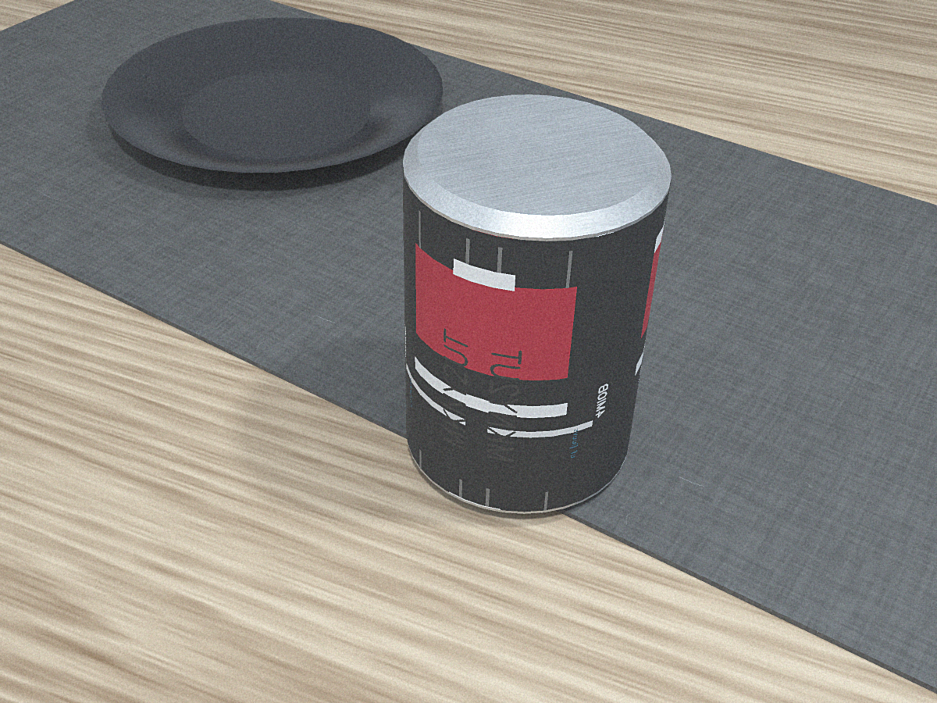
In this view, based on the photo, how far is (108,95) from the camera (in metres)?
0.527

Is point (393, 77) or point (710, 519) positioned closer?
point (710, 519)

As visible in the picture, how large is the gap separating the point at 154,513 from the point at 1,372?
0.310ft

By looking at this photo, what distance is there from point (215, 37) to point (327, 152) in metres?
0.129

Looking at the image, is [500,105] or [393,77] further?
[393,77]

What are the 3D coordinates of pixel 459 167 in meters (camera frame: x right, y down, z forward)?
(-0.002, -0.049, 0.303)

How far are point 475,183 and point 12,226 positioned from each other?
0.260m

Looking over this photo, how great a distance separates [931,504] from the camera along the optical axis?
0.362 meters

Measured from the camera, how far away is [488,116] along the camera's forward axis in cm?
32.5

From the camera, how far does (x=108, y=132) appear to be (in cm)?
53.5

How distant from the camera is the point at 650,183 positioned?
299 millimetres

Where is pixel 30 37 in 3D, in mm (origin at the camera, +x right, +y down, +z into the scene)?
(-237, -170, 613)

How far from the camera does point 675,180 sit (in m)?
0.513

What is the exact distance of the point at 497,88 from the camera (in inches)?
22.81

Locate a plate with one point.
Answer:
(272, 94)

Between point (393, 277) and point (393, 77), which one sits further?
point (393, 77)

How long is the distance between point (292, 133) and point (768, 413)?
26.2 cm

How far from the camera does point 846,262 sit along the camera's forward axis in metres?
0.467
